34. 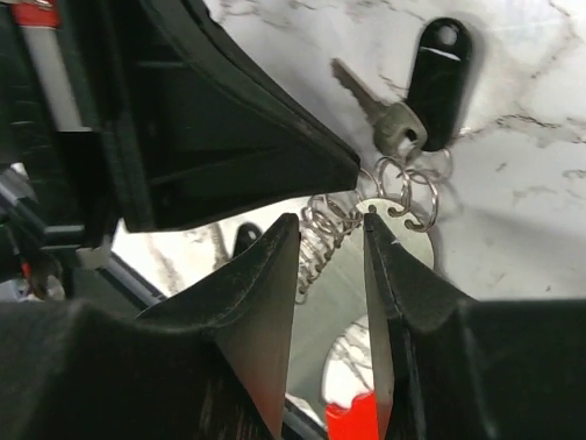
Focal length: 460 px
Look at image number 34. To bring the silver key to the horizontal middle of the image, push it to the left.
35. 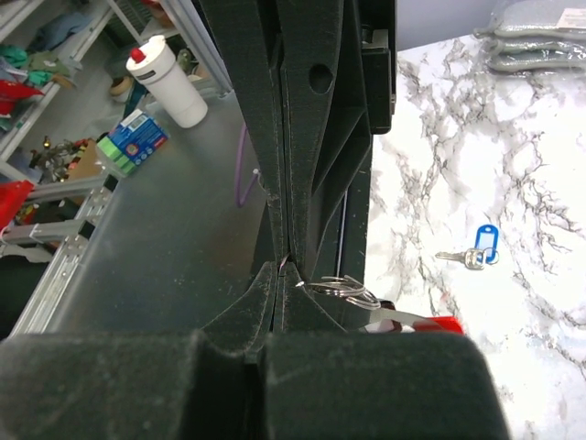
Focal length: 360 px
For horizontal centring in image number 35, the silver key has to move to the left.
